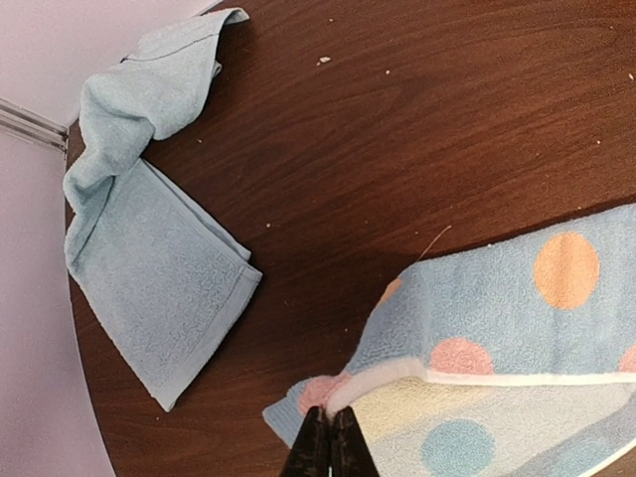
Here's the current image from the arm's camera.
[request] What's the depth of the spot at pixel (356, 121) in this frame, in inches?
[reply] 8.9 in
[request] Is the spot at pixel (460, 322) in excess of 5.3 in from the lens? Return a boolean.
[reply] True
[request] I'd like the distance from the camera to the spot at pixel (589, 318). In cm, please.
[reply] 14.9 cm
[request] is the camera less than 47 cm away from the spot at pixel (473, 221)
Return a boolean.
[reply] True
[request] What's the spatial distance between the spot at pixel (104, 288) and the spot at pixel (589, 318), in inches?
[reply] 15.3 in
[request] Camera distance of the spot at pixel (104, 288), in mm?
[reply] 275 mm
